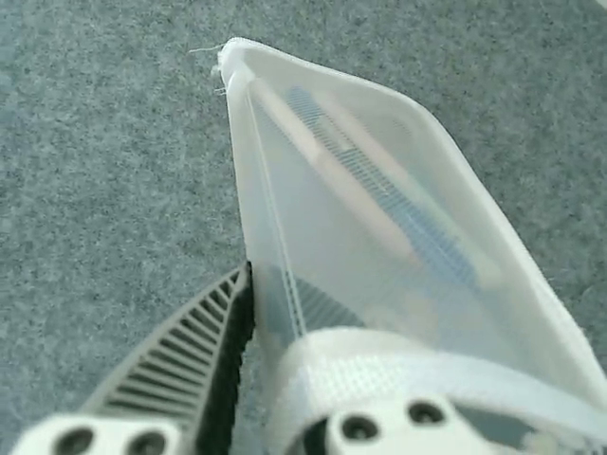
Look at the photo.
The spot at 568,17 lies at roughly 32.7 cm from the camera.
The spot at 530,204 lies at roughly 29.9 cm from the camera.
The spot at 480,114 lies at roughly 30.1 cm from the camera.
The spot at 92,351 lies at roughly 23.2 cm from the camera.
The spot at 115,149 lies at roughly 24.7 cm from the camera.
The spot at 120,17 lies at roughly 25.9 cm from the camera.
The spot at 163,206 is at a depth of 24.8 cm.
